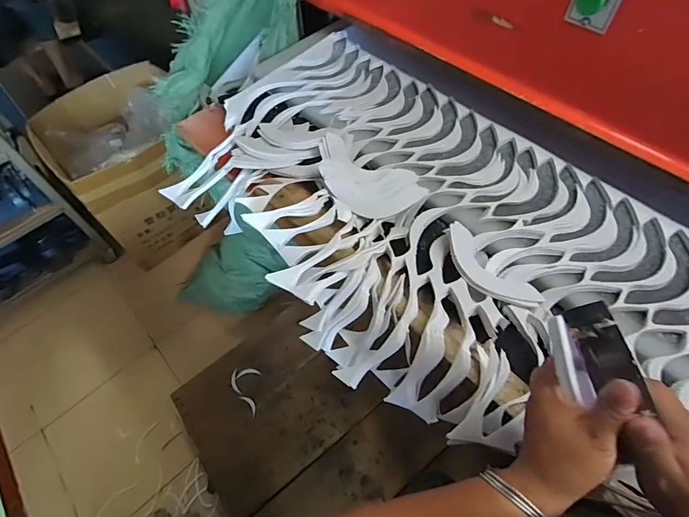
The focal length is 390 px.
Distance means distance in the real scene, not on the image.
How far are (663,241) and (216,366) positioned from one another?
4.519 feet

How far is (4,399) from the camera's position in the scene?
5.301 ft

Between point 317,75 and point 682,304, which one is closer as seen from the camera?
point 682,304

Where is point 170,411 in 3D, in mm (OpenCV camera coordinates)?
(-674, 591, 1513)

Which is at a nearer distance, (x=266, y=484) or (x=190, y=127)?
(x=190, y=127)

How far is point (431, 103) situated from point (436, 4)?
17.2 centimetres

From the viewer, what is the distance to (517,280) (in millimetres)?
589

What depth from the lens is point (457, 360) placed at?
1.582ft

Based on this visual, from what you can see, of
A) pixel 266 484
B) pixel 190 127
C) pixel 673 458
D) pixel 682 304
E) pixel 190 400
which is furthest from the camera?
pixel 190 400

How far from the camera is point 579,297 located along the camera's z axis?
0.575 metres

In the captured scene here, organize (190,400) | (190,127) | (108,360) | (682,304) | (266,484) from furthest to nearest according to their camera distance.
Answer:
(108,360) > (190,400) > (266,484) > (190,127) > (682,304)

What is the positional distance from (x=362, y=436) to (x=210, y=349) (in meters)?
0.775

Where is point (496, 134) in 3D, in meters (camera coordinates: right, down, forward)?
(0.286, -0.235, 0.744)

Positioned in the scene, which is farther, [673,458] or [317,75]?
[317,75]

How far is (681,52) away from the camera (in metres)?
0.505

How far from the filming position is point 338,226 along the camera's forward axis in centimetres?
66.4

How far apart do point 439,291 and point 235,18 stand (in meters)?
0.814

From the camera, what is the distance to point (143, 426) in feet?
4.907

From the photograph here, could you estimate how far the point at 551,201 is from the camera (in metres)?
0.659

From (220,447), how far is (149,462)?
31.3 centimetres

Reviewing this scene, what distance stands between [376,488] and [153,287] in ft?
4.248

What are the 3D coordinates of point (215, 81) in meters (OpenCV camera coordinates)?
(-0.340, -0.468, 1.024)

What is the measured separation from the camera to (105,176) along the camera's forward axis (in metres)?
1.484
